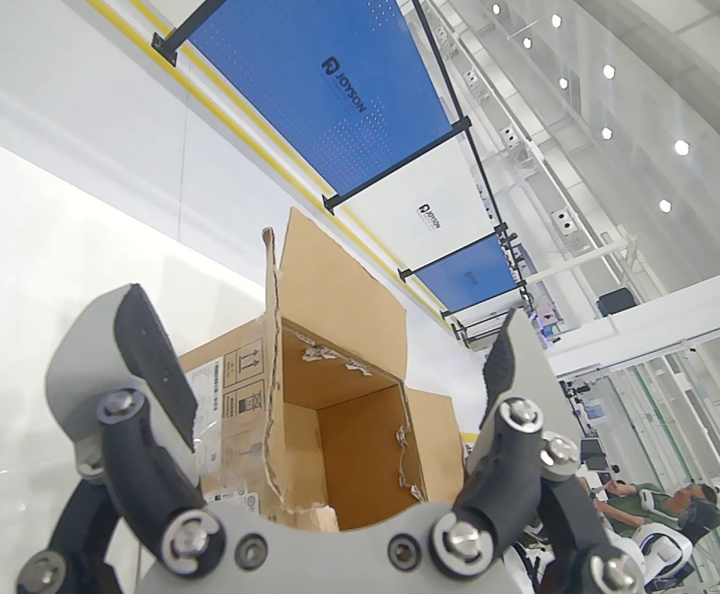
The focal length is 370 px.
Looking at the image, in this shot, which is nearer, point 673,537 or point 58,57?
point 58,57

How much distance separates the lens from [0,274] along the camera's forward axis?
27.8 centimetres

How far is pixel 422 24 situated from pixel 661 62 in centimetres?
766.2

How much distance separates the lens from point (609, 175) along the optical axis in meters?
7.908

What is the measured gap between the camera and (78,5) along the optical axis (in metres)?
1.313

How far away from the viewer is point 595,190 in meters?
7.963

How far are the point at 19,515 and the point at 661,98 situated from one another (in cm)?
955.2

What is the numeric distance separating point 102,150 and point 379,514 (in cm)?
140.5

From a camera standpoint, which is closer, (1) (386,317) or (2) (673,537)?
(1) (386,317)

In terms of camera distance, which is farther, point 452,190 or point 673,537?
point 452,190

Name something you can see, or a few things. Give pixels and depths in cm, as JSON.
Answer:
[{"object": "box", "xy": [334, 382], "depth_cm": 51.6}]

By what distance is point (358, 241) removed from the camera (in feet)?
10.444

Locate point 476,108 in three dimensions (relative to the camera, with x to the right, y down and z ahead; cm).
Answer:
(255.9, -418.2, 818.3)

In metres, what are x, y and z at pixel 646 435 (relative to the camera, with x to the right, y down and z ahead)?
(5.577, 2.712, 7.270)

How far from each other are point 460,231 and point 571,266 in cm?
516.7

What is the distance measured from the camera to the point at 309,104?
2.106 meters

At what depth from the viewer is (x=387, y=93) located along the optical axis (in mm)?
2158

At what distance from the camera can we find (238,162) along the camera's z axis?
6.479ft
